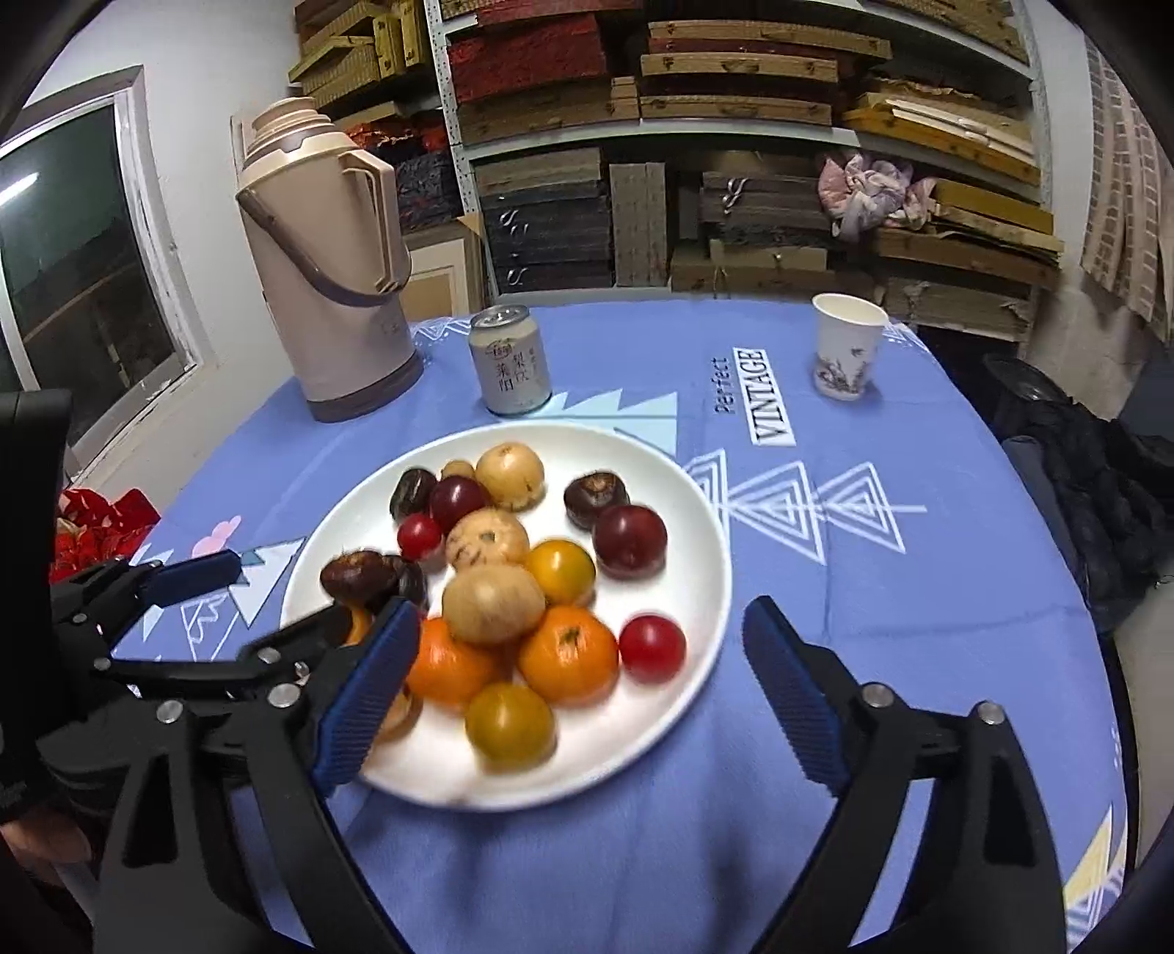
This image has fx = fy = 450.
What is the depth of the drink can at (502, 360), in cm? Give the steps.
Actual span ≈ 6.2 cm
Endpoints: (475, 366), (544, 352)
Span in pixels = √((544 − 475)² + (366 − 352)²) = 70 px
Depth = focal length × actual span ÷ span in pixels = 450 × 6.2 ÷ 70 = 39.9 cm
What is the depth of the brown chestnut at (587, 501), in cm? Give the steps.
Actual span ≈ 3.9 cm
Endpoints: (568, 516), (619, 478)
Span in pixels = √((619 − 568)² + (516 − 478)²) = 64 px
Depth = focal length × actual span ÷ span in pixels = 450 × 3.9 ÷ 64 = 27.4 cm
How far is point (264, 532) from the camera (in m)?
0.333
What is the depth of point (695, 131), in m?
0.910
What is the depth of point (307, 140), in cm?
28.9
